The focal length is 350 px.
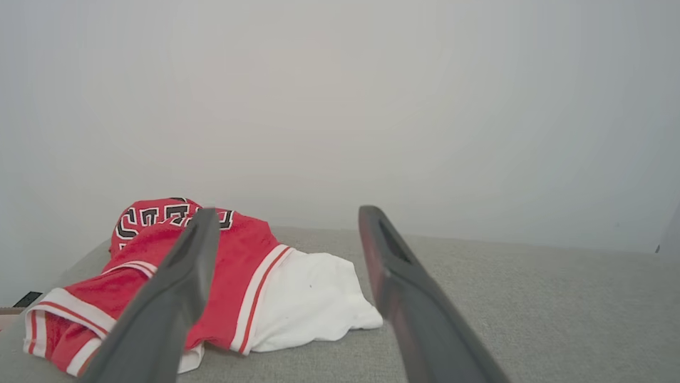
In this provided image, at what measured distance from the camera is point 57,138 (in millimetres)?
576

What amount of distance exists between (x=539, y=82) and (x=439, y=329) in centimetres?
63.7

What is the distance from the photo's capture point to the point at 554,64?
22.76 inches

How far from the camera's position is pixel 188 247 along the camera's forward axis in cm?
8.0

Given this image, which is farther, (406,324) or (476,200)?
(476,200)

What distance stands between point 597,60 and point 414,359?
68.8cm

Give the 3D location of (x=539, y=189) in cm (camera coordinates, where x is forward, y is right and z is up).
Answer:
(68.5, 36.0, 0.6)

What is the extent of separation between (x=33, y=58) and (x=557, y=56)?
0.863 metres

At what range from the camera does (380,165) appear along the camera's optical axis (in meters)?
0.637

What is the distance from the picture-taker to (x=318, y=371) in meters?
0.276

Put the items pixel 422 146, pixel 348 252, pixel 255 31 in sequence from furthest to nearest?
pixel 422 146
pixel 255 31
pixel 348 252

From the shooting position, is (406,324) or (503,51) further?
(503,51)

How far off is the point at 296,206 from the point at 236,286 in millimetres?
350

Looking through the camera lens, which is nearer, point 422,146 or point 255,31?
point 255,31

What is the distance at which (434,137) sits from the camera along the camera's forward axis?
2.037 ft

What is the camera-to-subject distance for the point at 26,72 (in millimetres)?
513

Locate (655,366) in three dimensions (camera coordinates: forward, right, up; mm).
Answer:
(299, 242, -134)

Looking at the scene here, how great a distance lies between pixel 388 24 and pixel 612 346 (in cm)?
45.6

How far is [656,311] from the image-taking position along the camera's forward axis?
0.354m

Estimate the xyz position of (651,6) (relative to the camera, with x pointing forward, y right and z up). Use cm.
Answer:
(54.2, 47.2, 27.9)

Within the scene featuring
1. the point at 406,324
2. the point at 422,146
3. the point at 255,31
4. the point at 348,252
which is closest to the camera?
the point at 406,324

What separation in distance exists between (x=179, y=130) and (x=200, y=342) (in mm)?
420

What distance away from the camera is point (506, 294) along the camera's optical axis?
36.5cm
